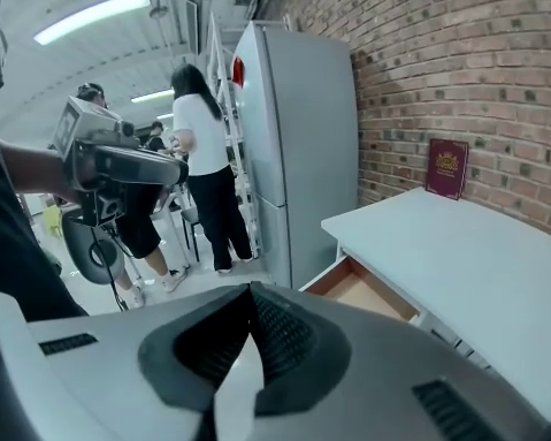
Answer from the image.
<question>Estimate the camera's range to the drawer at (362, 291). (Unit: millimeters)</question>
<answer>553 mm.</answer>
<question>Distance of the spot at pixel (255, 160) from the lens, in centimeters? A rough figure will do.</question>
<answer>93 cm.</answer>
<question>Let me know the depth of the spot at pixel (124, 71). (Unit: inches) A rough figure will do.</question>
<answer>66 in.</answer>
